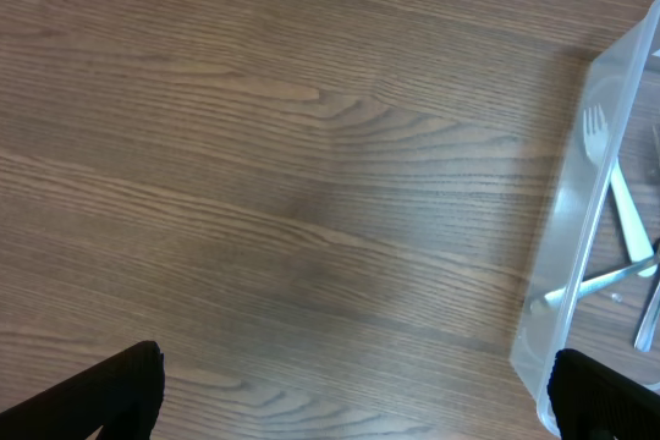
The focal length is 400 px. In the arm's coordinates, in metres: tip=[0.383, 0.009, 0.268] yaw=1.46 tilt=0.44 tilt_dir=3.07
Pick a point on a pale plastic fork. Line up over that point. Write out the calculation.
Pale plastic fork: at (595, 127)
Where the gripper would land: (362, 251)
Gap right in the picture ≈ 0.181 m
Gap up in the picture ≈ 0.104 m
Picture right, in the arm's axes = (cos(yaw), sin(yaw)) = (cos(1.46), sin(1.46)) = (0.111, 0.994)
Picture up, in the arm's axes = (-sin(yaw), cos(yaw)) = (-0.994, 0.111)
Move = gap right × picture right + gap up × picture up = 0.181 × (0.111, 0.994) + 0.104 × (-0.994, 0.111) = (-0.083, 0.191) m
Goal = tip + move = (0.383, 0.009) + (-0.083, 0.191) = (0.300, 0.200) m
Length of the move = √((-0.083)² + 0.191²) = 0.208 m
Lined up already (within 0.02 m)? 0.208 ≥ 0.02, so no
